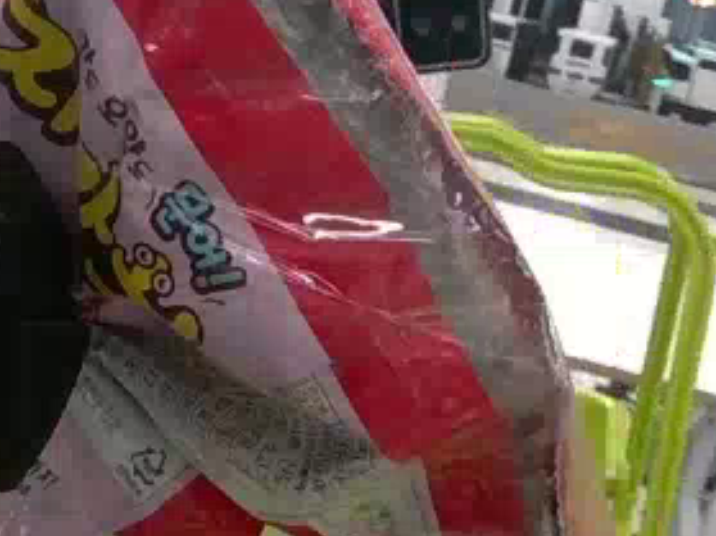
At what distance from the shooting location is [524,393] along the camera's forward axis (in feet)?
0.48

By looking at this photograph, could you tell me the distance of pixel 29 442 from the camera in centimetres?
15.2

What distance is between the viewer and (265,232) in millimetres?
142

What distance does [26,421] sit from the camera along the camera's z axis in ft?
0.50

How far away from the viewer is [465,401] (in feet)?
0.48

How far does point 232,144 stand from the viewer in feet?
0.47

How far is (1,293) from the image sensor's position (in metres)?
0.15

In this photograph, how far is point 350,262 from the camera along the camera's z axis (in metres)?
0.14

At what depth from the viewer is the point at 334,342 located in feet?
0.47
